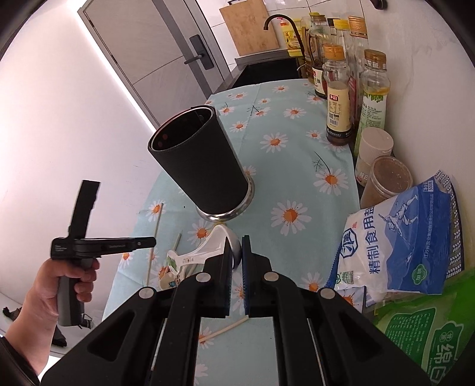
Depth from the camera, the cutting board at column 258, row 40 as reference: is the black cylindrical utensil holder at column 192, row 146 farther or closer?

closer

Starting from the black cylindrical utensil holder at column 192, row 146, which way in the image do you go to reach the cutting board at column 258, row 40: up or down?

up

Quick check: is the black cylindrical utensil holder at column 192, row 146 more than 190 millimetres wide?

no

